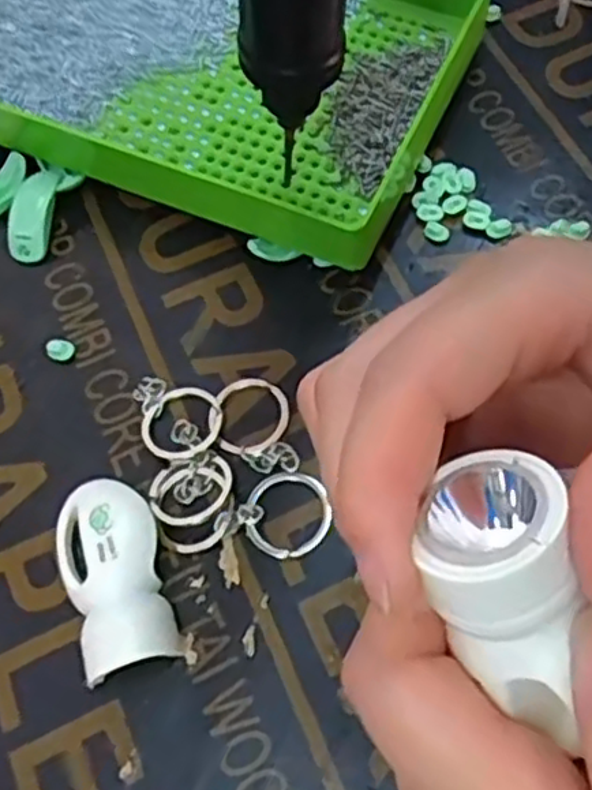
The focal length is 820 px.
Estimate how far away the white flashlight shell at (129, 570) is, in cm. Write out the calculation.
Edges: (88, 480), (137, 662)
Actual span ~ 6.2 cm
Apparent span = sqrt((137 - 88)**2 + (662 - 480)**2) = 188 px
Depth = focal length * actual span / apparent span = 820 * 6.2 / 188 = 27.0 cm
